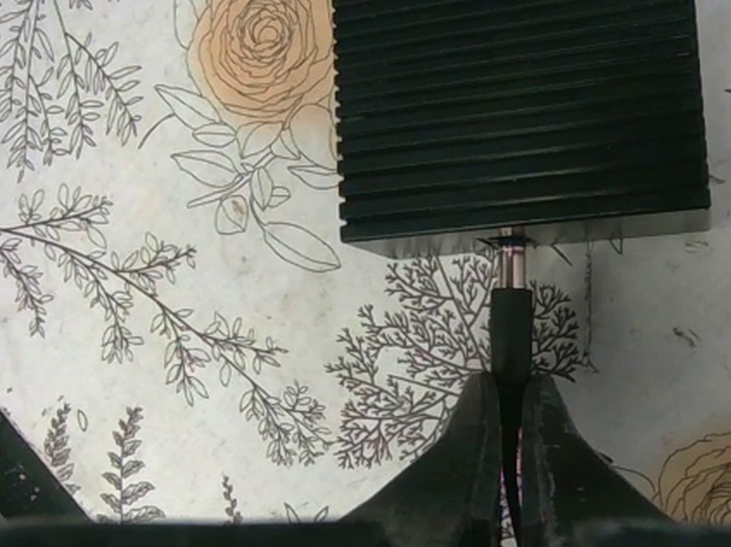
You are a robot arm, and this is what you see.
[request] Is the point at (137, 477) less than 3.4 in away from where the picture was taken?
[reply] no
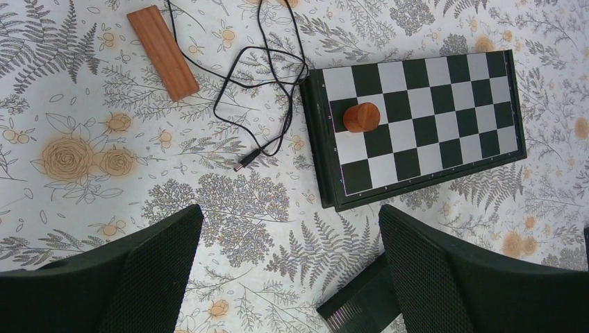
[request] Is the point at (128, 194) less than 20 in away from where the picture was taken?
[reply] yes
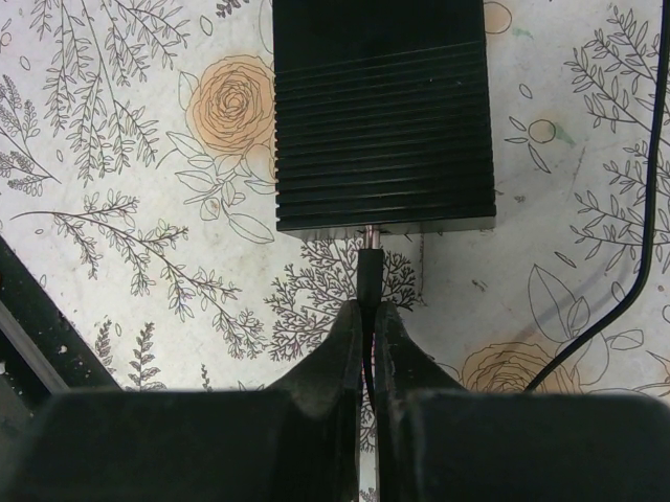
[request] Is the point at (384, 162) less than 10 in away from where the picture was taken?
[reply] yes
